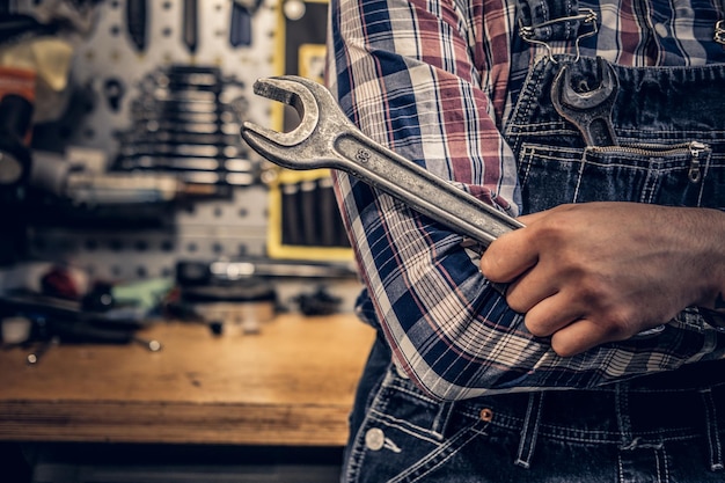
### What would you say the width of the wrench set on wall is (cm)? Round it. Leave out the unit.
20

